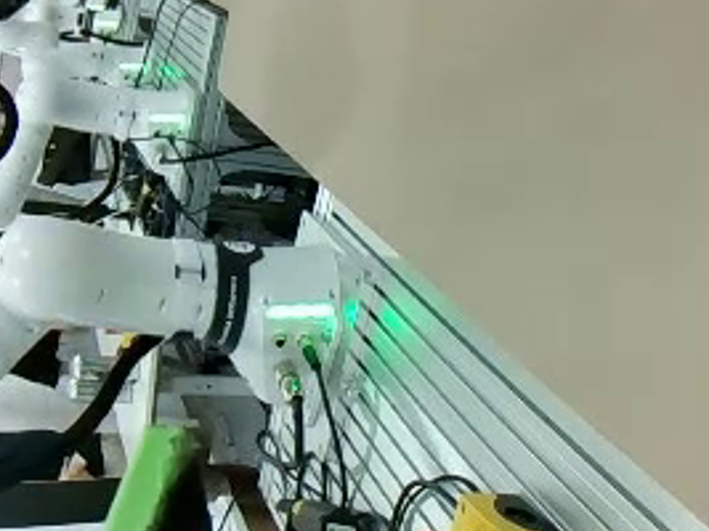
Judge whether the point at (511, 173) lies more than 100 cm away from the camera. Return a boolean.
False
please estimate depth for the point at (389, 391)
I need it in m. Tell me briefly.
From where the picture was taken, the point at (389, 391) is about 1.003 m away.
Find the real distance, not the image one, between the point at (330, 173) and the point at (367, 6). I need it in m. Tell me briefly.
Straight-line distance, the point at (330, 173) to the point at (367, 6): 0.139 m.
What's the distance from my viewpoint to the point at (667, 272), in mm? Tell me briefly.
The point at (667, 272) appears at a camera distance of 392 mm.
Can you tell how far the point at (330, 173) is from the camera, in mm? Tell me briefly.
In camera coordinates, the point at (330, 173) has a depth of 782 mm.
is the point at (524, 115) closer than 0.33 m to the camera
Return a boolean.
False
